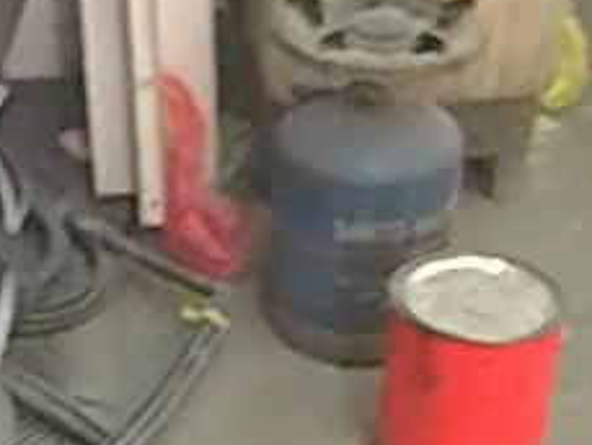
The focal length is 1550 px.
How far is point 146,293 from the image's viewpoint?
1791 millimetres

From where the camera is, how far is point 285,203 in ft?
5.444

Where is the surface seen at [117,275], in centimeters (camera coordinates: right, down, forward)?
(-20.9, 6.2, 180.5)

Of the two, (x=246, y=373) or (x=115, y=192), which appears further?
(x=115, y=192)

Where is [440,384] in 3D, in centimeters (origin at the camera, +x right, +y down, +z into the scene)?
(13.6, 15.3, 146.7)

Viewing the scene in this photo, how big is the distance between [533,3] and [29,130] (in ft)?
2.274

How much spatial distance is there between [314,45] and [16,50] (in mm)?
640

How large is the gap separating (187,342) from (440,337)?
35.9 cm

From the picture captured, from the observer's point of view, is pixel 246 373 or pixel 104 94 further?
pixel 104 94

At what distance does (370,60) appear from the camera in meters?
1.541

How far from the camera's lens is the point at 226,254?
1.852 meters

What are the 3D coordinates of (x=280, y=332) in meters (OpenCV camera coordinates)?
(-0.017, 0.123, 1.734)

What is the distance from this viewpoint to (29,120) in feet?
6.845

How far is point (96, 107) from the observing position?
72.64 inches

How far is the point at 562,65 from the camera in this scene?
2.200m

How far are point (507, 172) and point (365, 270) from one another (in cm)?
33.9

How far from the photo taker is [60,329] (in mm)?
1733

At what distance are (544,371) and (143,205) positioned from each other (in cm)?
55.9

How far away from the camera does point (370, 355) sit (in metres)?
1.722

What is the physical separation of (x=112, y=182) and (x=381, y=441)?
0.514 metres
